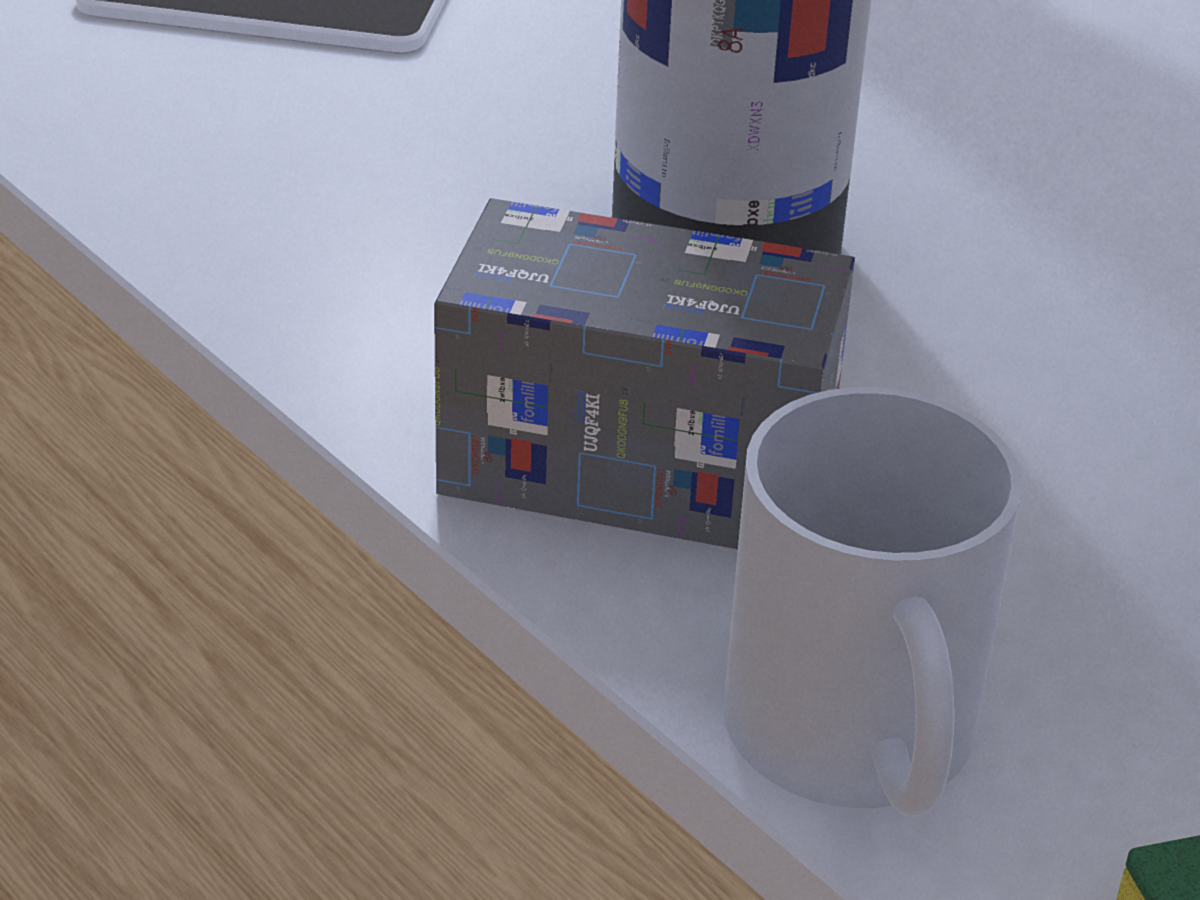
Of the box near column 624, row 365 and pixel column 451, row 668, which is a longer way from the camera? Pixel column 451, row 668 is deeper.
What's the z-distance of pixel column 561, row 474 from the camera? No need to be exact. It's about 756 millimeters away.
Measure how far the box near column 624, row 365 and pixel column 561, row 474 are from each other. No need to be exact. Around 51 millimeters, point to point.
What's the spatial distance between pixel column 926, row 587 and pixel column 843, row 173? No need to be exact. Close to 267 millimeters.
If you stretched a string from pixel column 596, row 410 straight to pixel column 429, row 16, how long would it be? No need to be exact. approx 340 millimeters
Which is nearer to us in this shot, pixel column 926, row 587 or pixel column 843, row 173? Pixel column 926, row 587 is closer to the camera.
